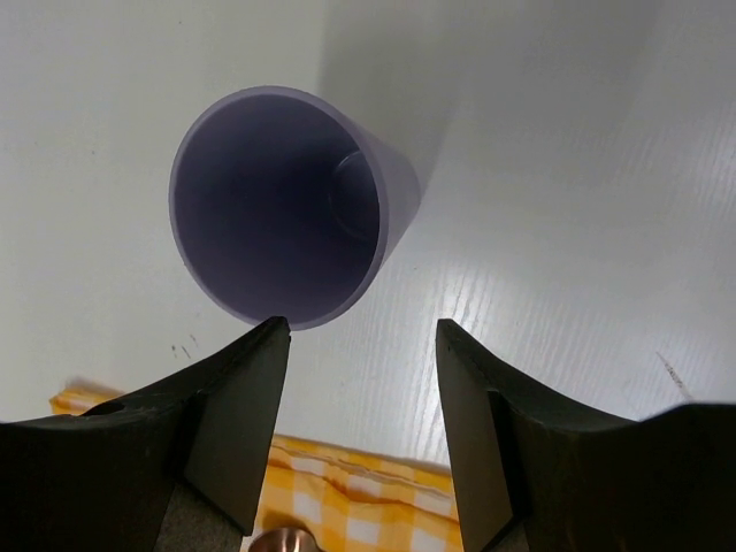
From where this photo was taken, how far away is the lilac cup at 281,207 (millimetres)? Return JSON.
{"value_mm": 239}

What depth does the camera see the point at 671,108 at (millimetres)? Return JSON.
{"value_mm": 230}

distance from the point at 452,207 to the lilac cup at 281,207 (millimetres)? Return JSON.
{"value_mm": 101}

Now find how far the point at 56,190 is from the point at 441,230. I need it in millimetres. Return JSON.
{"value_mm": 301}

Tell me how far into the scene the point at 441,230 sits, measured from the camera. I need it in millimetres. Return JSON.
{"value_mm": 275}

